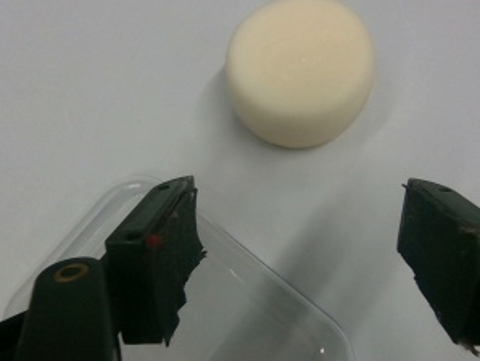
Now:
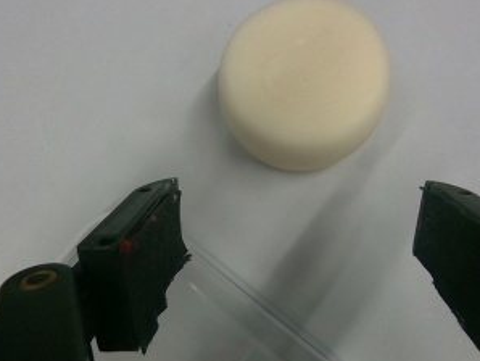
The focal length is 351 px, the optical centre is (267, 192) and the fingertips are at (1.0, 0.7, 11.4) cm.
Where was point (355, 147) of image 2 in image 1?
[344, 122]
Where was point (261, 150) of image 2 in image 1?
[263, 124]
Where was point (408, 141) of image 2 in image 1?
[394, 124]
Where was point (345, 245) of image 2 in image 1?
[344, 232]
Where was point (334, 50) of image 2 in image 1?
[324, 37]
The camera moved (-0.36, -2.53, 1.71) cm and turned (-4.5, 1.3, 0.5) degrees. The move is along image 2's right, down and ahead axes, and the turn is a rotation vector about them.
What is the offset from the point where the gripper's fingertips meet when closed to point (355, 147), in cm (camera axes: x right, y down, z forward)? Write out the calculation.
Same point in image 1: (344, 122)
Lens distortion: small
Without the rotation = (344, 122) rotated by (4.5, -1.3, -0.5) degrees = (336, 93)
Parallax in y = 93 - 147 = -54 px
Pixels from centre = 93 - 192 = -99 px
Depth = (focal length × move down - pixels from centre × move ahead) / parallax = (351 × (-2.53) - (-99) × 1.71) / (-54) = (-888.03 - (-169.29)) / (-54) = -718.74 / (-54) = 13.3 cm
Right of the camera = (x - centre x) × depth / focal length = (355 - 267) × 13.3 / 351 = 3.3 cm
Down from the camera = (y - centre y) × depth / focal length = (147 - 192) × 13.3 / 351 = -1.7 cm
From the fingertips = (right, down, depth) - fingertips = (3.3, -1.7, 13.3) - (1.0, 0.7, 11.4) = (2.3, -2.4, 1.9) cm
Is that point where the fingertips would close? no
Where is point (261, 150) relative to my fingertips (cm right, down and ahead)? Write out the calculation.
Same point in image 1: (263, 124)
Lens distortion: small
Without the rotation = (263, 124) rotated by (4.5, -1.3, -0.5) degrees = (254, 95)
Parallax in y = 95 - 150 = -55 px
Pixels from centre = 95 - 192 = -97 px
Depth = (focal length × move down - pixels from centre × move ahead) / parallax = (351 × (-2.53) - (-97) × 1.71) / (-55) = (-888.03 - (-165.87)) / (-55) = -722.16 / (-55) = 13.1 cm
Right of the camera = (x - centre x) × depth / focal length = (261 - 267) × 13.1 / 351 = -0.2 cm
Down from the camera = (y - centre y) × depth / focal length = (150 - 192) × 13.1 / 351 = -1.6 cm
From the fingertips = (right, down, depth) - fingertips = (-0.2, -1.6, 13.1) - (1.0, 0.7, 11.4) = (-1.2, -2.3, 1.7) cm
Is that point where the fingertips would close? no
